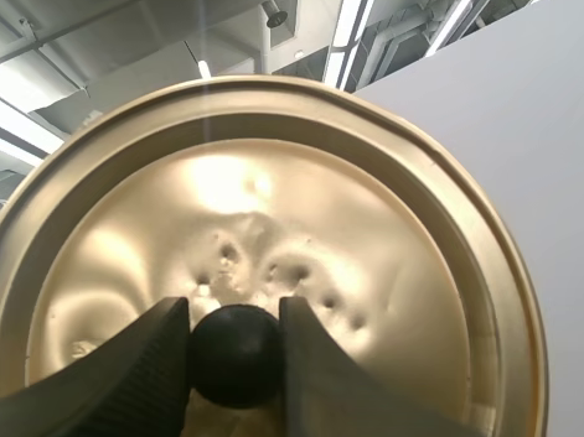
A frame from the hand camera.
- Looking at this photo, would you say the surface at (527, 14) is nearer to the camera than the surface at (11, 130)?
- Yes
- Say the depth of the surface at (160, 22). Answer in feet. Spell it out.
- Six feet
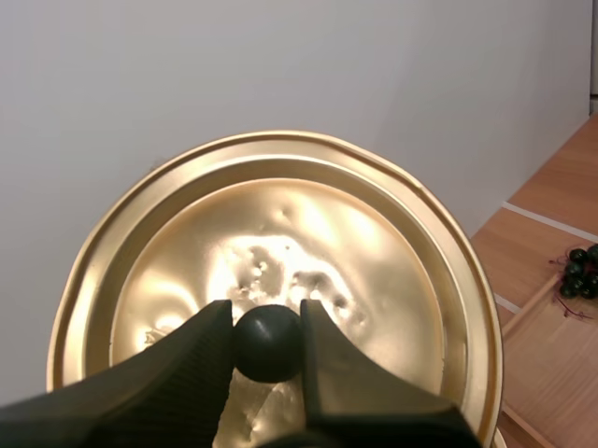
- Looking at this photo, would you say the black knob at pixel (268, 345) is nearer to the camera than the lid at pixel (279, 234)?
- Yes
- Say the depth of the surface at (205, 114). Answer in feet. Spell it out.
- One foot
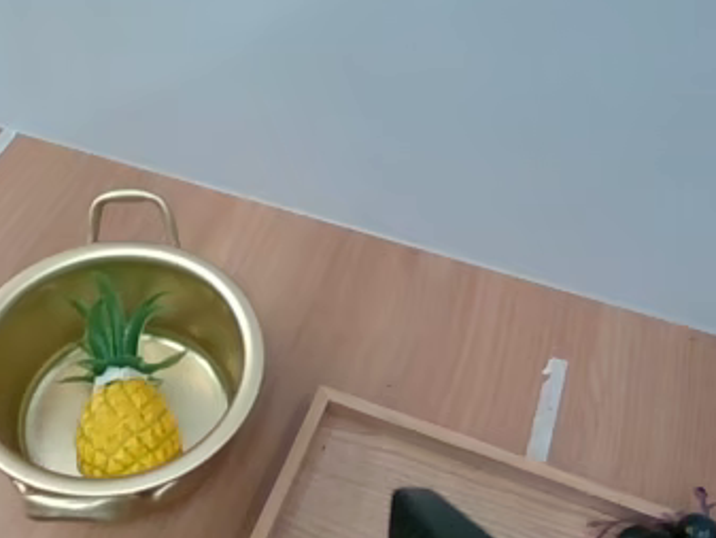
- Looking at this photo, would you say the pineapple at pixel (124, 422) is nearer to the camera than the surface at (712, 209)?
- Yes
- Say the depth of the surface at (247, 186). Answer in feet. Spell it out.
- Two feet
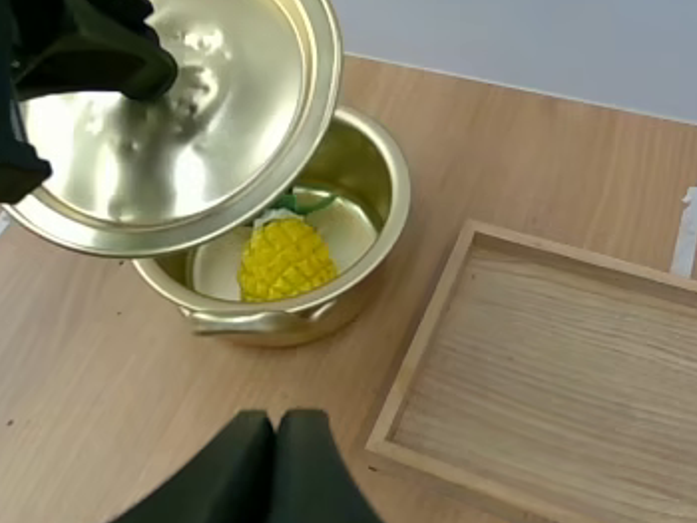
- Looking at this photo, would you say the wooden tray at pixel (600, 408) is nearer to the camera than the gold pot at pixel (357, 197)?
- Yes
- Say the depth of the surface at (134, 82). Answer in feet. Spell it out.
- One foot
